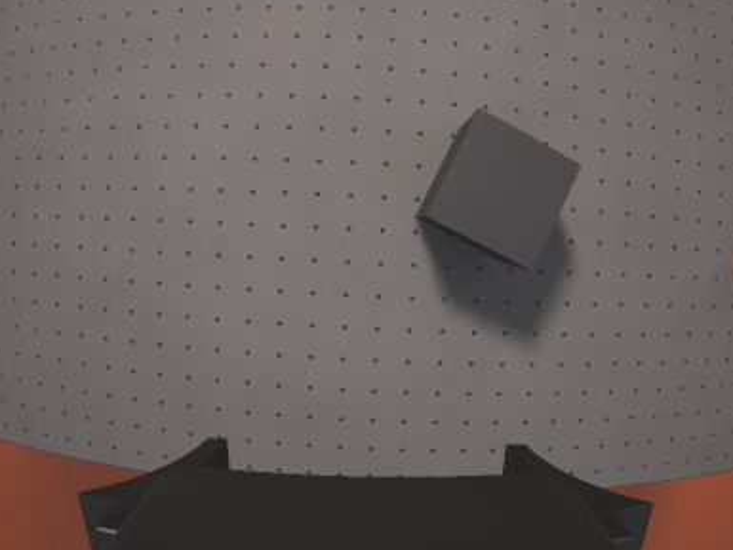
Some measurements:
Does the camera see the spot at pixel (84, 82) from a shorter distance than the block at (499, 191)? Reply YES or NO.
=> NO.
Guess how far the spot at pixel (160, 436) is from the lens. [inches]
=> 10.4 in.
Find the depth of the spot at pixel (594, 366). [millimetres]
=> 260 mm.
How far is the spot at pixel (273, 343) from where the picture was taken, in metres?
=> 0.259 m.
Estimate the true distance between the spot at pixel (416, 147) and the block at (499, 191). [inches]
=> 2.5 in.
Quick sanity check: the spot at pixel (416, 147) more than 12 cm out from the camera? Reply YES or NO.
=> YES.
